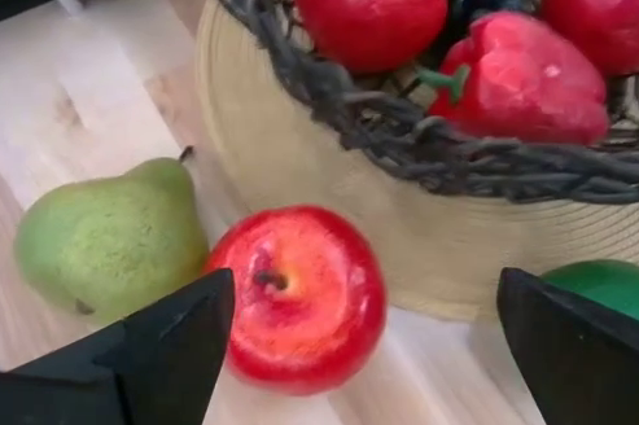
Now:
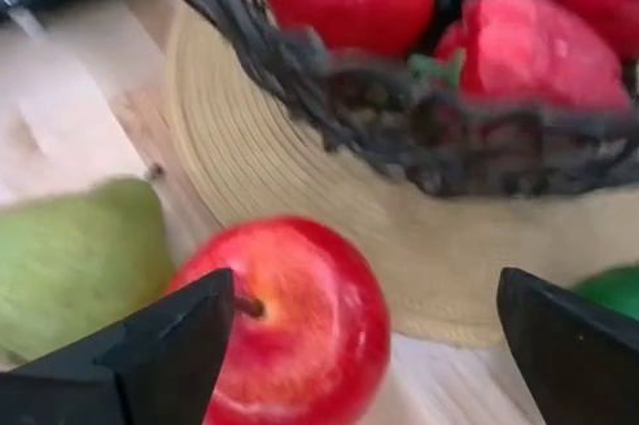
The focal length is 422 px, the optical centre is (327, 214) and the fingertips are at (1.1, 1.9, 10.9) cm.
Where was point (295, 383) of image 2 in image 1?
[310, 341]
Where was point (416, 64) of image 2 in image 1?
[425, 74]
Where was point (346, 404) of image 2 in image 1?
[348, 360]
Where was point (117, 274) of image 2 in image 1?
[169, 247]
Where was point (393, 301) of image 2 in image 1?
[390, 279]
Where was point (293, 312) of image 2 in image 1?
[310, 286]
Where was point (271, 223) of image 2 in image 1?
[295, 212]
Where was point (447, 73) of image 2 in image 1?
[452, 85]
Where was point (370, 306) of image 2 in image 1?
[372, 285]
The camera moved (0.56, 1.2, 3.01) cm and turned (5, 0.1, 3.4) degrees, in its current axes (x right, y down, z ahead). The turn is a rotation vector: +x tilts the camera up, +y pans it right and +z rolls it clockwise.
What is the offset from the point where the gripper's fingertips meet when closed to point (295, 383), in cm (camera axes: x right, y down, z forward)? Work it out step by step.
In image 1: (310, 341)
Lens distortion: small
Without the rotation = (310, 341) rotated by (-5, -0.1, -3.4) degrees = (318, 383)
Disparity in x = 318 - 295 = 23 px
Pixels from centre = 318 - 327 = -9 px
Depth = (focal length × move right - pixels from centre × move ahead) / disparity = (422 × 0.56 - (-9) × 3.01) / 23 = (236.32 - (-27.09)) / 23 = 263.41 / 23 = 11.5 cm
Right of the camera = (x - centre x) × depth / focal length = (295 - 327) × 11.5 / 422 = -0.9 cm
Down from the camera = (y - centre y) × depth / focal length = (383 - 214) × 11.5 / 422 = 4.6 cm
From the fingertips = (right, down, depth) - fingertips = (-0.9, 4.6, 11.5) - (1.1, 1.9, 10.9) = (-2.0, 2.7, 0.6) cm
Between the fingers? no
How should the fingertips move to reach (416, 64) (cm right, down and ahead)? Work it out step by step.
In image 1: (425, 74)
Lens distortion: small
Without the rotation = (425, 74) rotated by (-5, -0.1, -3.4) degrees = (415, 109)
Disparity in y = 109 - 64 = 45 px
Pixels from centre = 109 - 214 = -105 px
Depth = (focal length × move down - pixels from centre × move ahead) / disparity = (422 × 1.2 - (-105) × 3.01) / 45 = (506.4 - (-316.05)) / 45 = 822.45 / 45 = 18.3 cm
Right of the camera = (x - centre x) × depth / focal length = (416 - 327) × 18.3 / 422 = 3.9 cm
Down from the camera = (y - centre y) × depth / focal length = (64 - 214) × 18.3 / 422 = -6.5 cm
From the fingertips = (right, down, depth) - fingertips = (3.9, -6.5, 18.3) - (1.1, 1.9, 10.9) = (2.8, -8.4, 7.4) cm
Between the fingers? no
